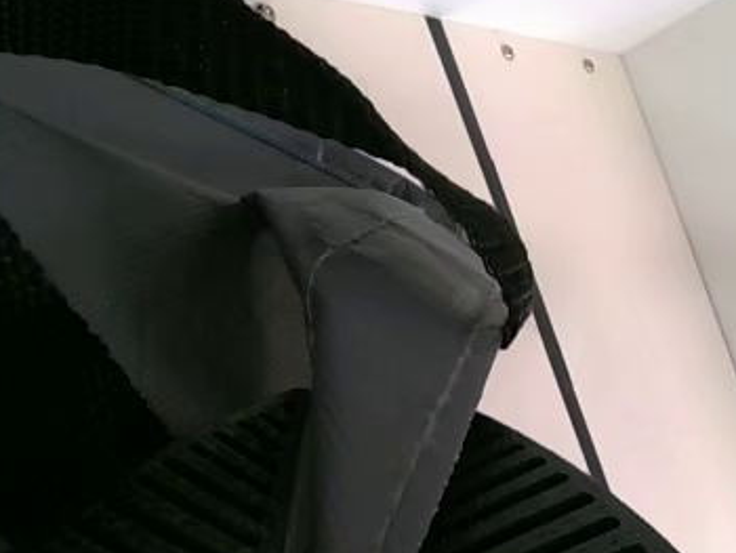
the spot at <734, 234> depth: 79.4 cm
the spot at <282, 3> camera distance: 52.2 cm
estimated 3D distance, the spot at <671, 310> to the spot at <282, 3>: 45.6 cm
